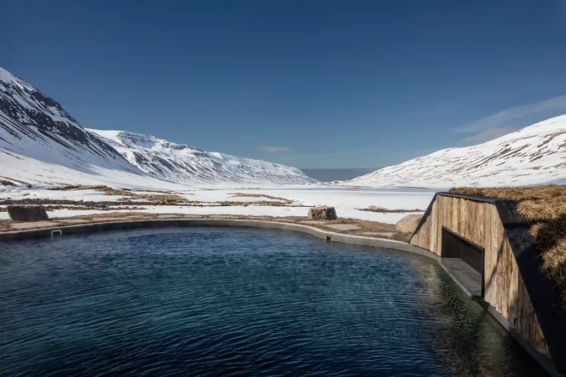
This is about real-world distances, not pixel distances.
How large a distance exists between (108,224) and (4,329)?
19.3 meters

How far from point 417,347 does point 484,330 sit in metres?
2.45

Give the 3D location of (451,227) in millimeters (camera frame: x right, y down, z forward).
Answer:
(7279, 1685, 16219)

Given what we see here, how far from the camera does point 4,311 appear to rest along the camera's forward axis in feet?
38.6

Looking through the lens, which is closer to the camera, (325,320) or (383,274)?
(325,320)

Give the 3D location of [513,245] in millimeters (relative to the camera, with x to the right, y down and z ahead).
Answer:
(5908, 1454, 9625)

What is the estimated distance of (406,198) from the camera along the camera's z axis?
70.6 meters

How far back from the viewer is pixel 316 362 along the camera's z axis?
28.4 feet

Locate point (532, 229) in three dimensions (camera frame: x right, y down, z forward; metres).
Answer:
(6.58, 1.07, 9.89)

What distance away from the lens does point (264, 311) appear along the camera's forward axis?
38.5 feet

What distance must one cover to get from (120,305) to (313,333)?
646 cm

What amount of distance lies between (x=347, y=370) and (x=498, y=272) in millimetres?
5389

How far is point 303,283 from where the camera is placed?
48.8 ft

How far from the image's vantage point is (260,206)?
49.1 m

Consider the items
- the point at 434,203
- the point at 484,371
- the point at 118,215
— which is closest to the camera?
the point at 484,371

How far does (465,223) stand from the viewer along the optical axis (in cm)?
1426

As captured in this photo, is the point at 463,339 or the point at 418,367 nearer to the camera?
the point at 418,367

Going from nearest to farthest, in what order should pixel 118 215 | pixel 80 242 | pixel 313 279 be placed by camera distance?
pixel 313 279
pixel 80 242
pixel 118 215

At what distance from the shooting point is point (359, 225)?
2834 centimetres

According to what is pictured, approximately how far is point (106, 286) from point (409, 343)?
432 inches

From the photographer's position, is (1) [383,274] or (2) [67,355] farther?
(1) [383,274]

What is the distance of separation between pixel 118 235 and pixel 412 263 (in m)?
19.9

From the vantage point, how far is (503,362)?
8.72 metres
